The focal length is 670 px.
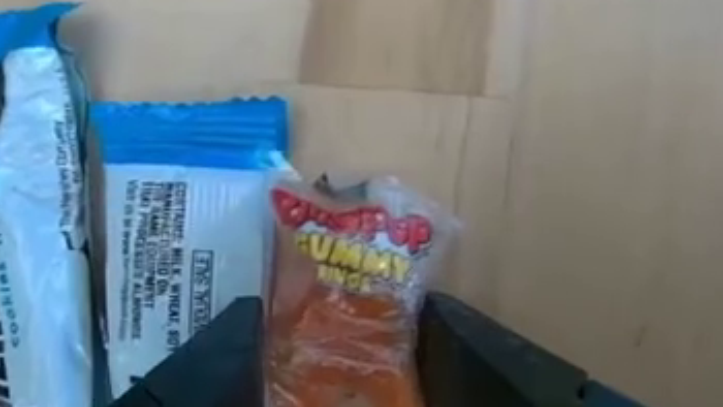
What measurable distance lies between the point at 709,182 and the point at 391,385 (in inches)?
2.09

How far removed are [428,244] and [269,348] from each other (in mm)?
30

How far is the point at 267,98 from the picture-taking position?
106 mm

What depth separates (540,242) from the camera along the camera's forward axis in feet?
0.335

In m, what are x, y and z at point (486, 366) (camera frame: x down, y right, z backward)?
(0.019, 0.014, -0.081)

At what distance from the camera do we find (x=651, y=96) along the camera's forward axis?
9.7 cm

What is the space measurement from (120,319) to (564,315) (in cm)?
7.0

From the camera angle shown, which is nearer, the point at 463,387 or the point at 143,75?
the point at 463,387

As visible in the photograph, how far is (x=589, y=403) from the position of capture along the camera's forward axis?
7.2cm

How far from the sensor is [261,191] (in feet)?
0.347

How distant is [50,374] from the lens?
4.32 inches

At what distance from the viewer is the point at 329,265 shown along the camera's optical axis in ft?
0.337

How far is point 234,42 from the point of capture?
11.1 centimetres

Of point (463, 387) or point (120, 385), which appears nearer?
point (463, 387)

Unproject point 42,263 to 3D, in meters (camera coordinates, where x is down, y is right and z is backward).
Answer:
(0.010, -0.055, -0.110)

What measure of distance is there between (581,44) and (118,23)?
0.077 m

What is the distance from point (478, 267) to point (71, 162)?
69 millimetres

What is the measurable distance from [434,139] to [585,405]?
0.153 feet

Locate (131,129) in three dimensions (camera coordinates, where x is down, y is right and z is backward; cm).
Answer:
(-1.2, -3.8, -10.8)

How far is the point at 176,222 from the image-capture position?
0.107 metres
